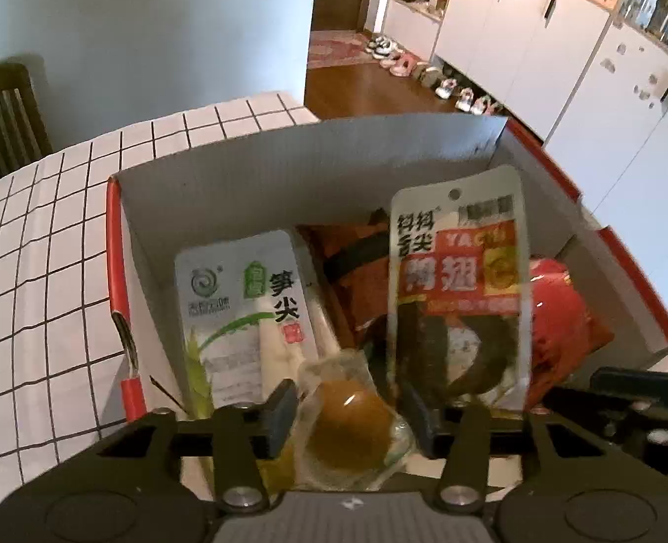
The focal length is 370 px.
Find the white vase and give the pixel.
white vase not visible

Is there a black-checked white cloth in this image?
yes

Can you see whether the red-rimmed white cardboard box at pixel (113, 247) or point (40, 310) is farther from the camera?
point (40, 310)

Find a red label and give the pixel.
(460, 276)

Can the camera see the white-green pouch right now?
yes

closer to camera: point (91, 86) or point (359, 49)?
point (91, 86)

